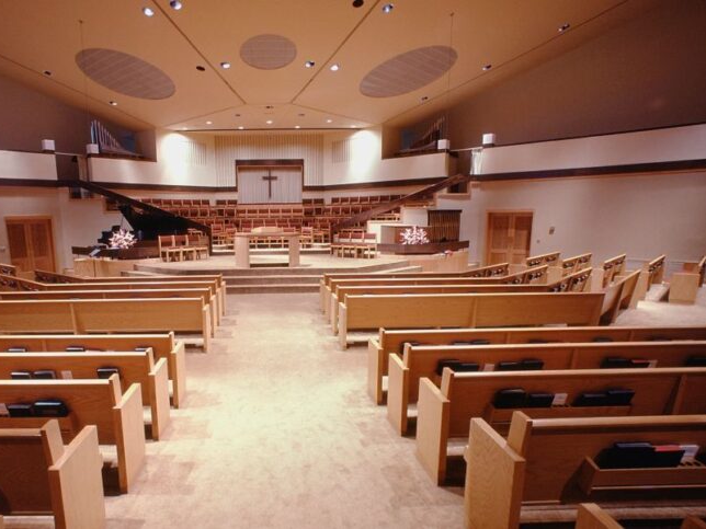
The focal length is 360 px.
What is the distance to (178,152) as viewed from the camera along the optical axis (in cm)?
1081

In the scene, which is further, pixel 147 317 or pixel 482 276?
pixel 482 276

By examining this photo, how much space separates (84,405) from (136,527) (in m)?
0.58

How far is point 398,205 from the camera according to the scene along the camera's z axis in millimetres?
9562

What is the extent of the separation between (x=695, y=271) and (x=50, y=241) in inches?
483

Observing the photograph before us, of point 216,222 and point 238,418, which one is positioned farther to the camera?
point 216,222

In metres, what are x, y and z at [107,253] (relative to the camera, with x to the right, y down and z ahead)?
(-5.26, -0.23, 6.84)

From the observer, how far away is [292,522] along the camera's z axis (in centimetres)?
150

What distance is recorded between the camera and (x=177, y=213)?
1037 cm

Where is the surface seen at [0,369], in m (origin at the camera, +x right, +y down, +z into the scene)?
(-2.01, 0.60, 1.71)

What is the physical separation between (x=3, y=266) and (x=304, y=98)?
22.8 ft

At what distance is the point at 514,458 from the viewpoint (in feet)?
4.22

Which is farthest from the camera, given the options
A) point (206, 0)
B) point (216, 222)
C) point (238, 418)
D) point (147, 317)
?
point (216, 222)

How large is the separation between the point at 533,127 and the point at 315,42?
5.74 meters

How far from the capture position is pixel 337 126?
11567mm

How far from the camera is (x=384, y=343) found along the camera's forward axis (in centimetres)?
253

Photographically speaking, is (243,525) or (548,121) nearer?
(243,525)

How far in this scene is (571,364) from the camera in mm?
2383

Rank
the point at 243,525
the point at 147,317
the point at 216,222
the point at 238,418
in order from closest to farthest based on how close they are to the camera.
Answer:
the point at 243,525
the point at 238,418
the point at 147,317
the point at 216,222

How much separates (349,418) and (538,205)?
25.8 ft

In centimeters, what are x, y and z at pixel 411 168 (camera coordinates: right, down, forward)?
(150, -278, 1092)

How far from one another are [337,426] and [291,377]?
30.7 inches

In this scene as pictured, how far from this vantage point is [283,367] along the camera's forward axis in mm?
3095
